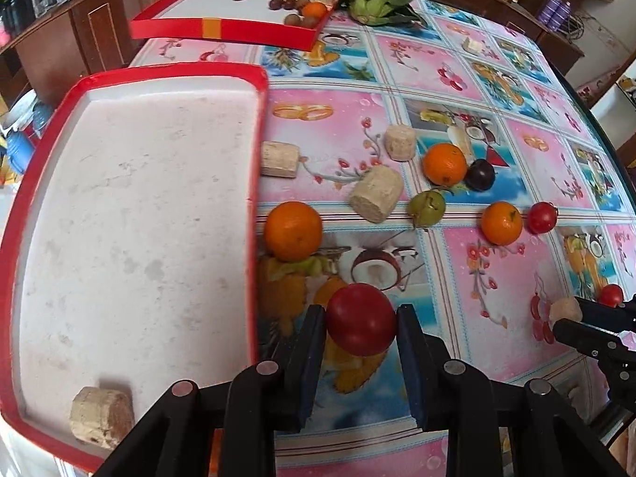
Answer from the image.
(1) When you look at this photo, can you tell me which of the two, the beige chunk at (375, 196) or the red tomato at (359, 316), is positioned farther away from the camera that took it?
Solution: The beige chunk
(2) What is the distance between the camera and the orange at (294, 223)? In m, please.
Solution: 0.157 m
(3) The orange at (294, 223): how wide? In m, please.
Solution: 0.033 m
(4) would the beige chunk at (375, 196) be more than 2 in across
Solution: No
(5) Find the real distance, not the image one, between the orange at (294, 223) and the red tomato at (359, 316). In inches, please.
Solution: 2.8 in
